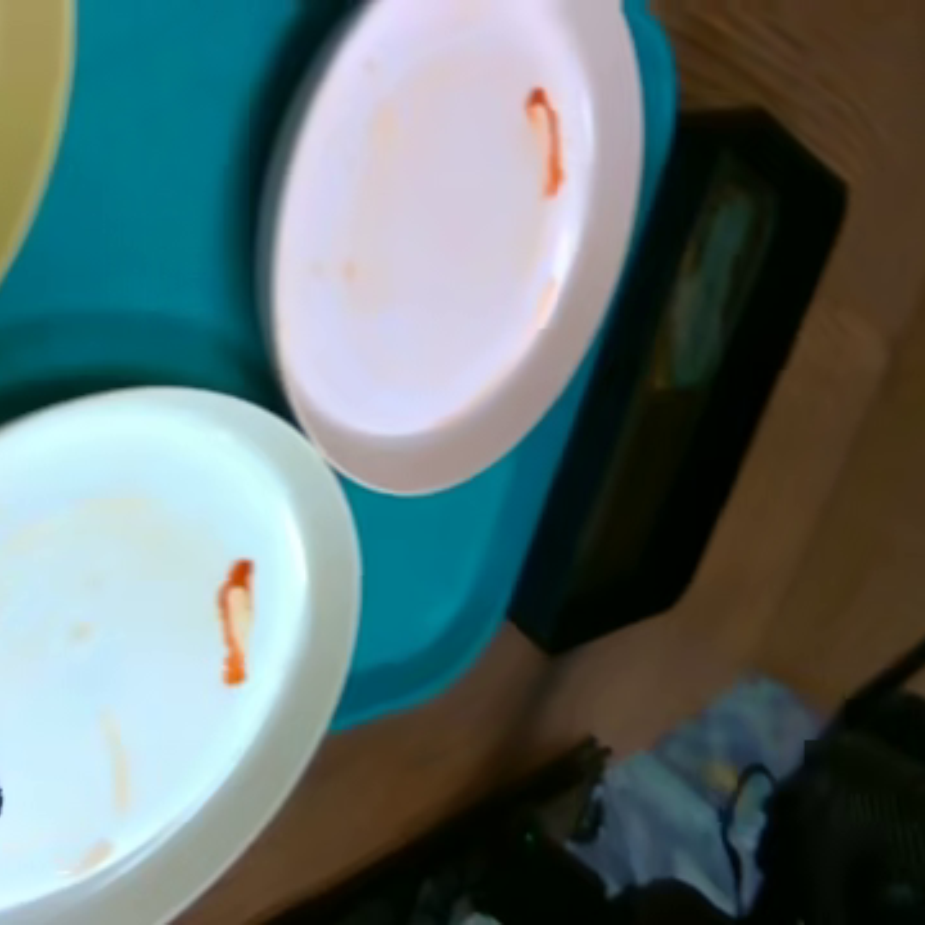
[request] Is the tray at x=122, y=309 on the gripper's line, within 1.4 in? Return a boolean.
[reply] false
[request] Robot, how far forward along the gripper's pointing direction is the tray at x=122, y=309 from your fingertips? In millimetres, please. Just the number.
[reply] 143
